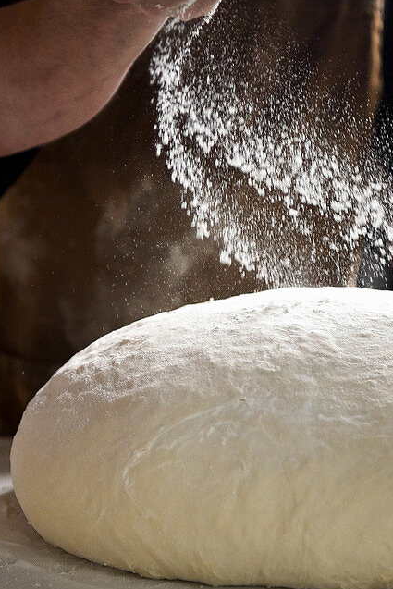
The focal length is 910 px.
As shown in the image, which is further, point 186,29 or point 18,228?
point 18,228

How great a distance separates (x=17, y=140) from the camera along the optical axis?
108 centimetres

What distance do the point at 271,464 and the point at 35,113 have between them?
522 millimetres

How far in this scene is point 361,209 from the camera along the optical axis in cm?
100

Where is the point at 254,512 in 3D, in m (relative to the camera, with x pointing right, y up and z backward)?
(0.05, -0.17, -0.72)

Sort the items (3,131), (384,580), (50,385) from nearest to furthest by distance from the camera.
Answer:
(384,580) < (50,385) < (3,131)

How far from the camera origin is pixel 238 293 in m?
1.05

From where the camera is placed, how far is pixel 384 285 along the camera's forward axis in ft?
3.36

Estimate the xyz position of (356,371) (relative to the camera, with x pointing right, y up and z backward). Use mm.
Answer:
(136, -65, -771)

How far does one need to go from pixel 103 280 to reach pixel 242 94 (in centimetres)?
28

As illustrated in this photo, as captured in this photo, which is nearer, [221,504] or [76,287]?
[221,504]

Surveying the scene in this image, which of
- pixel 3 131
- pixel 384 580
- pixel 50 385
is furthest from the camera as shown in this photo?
pixel 3 131

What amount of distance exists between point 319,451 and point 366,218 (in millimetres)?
364

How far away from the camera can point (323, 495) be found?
71 centimetres

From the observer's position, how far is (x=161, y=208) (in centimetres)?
102

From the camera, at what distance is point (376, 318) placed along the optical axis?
839 millimetres

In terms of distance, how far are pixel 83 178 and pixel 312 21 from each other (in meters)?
0.31

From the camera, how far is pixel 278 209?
3.29 feet

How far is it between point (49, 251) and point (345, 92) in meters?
0.40

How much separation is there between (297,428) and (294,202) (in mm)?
340

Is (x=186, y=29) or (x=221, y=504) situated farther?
(x=186, y=29)

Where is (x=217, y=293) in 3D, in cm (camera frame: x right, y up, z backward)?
(2, 0, -104)

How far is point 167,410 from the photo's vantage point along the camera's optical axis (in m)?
0.77
